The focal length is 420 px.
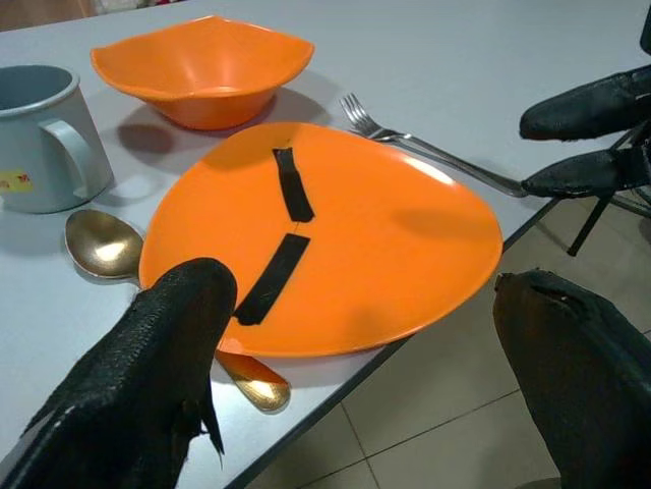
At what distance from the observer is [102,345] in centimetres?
6.3

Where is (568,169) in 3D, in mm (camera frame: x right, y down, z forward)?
(129, -43, 228)

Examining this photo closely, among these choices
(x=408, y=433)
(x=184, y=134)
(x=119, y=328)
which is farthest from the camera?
(x=408, y=433)

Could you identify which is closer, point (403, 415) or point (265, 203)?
point (265, 203)

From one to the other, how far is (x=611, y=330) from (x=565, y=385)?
0.042ft

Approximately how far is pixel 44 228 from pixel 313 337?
208 millimetres

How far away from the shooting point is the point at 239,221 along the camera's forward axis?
28.7 centimetres

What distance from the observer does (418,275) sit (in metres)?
0.259

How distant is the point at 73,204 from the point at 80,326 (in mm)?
107

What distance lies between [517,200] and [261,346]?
0.757ft

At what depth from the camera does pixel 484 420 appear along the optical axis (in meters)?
0.832

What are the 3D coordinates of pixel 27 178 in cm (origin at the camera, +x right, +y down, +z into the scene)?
(-20.0, -4.5, 26.9)

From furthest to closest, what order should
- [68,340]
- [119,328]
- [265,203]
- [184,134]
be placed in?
[184,134] > [265,203] > [68,340] > [119,328]

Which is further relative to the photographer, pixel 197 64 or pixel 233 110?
pixel 197 64

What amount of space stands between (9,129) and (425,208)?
26.9 centimetres

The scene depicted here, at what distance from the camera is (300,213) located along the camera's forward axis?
11.64 inches

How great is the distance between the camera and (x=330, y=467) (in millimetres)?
784

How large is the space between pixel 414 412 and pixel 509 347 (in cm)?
81.9

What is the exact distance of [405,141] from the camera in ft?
1.241

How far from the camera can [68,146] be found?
24.8 cm

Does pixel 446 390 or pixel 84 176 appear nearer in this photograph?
pixel 84 176

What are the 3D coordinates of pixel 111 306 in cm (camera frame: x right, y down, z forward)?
(-13.0, 3.4, 24.1)

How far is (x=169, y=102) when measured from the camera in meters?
0.317
